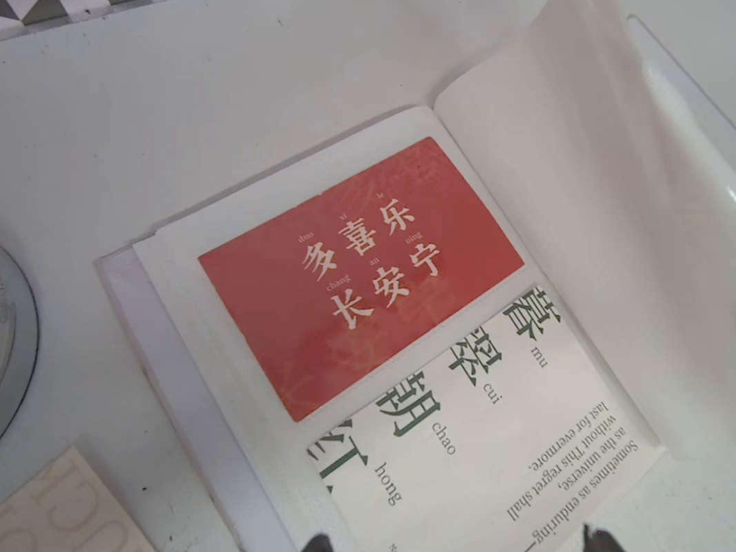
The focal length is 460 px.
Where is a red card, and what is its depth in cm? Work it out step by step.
Location: (344, 277)
Opposite edges: (247, 340), (471, 188)
Size in the image = √((471 - 247)² + (340 - 188)²) = 271 px
Actual size ≈ 15.8 cm
Depth = focal length · actual size / size in the image = 460 · 15.8 / 271 = 26.8 cm
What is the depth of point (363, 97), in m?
0.32
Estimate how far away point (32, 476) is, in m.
0.21
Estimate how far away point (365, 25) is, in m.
0.35
